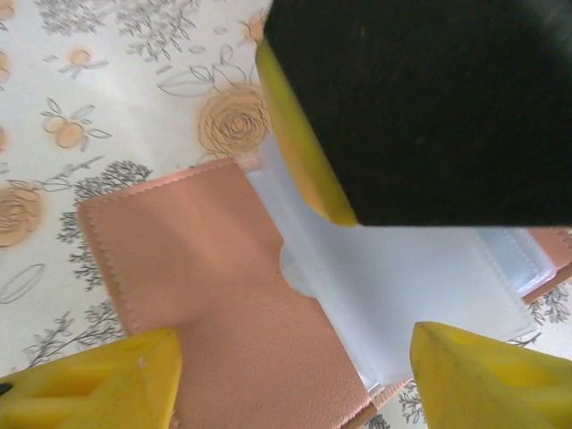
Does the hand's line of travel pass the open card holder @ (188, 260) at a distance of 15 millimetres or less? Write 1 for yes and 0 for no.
0
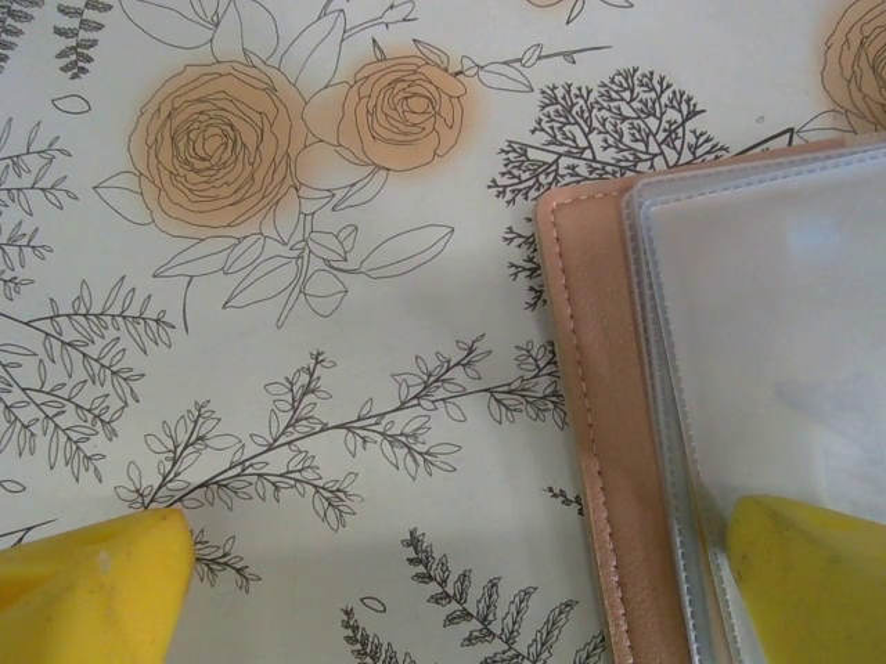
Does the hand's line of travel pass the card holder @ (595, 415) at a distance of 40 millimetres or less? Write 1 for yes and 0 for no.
1
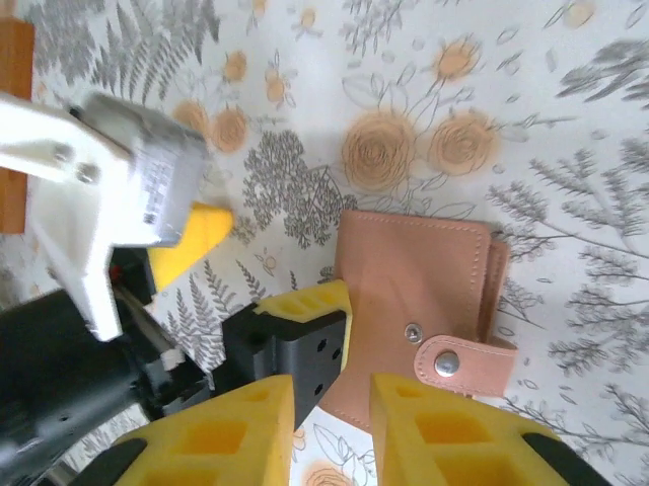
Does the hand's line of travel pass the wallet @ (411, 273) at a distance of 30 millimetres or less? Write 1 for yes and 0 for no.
0
